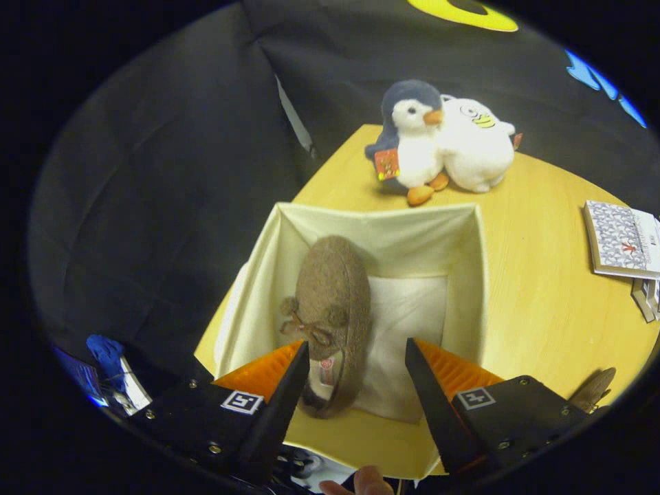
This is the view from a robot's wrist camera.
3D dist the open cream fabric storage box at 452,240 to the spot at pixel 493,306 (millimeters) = 159
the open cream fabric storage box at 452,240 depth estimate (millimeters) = 194
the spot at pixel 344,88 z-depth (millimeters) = 541
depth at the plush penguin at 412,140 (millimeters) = 294
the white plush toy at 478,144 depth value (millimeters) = 261
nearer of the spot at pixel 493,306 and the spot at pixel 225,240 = spot at pixel 493,306
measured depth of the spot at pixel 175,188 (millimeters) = 548
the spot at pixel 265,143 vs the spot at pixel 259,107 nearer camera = spot at pixel 259,107
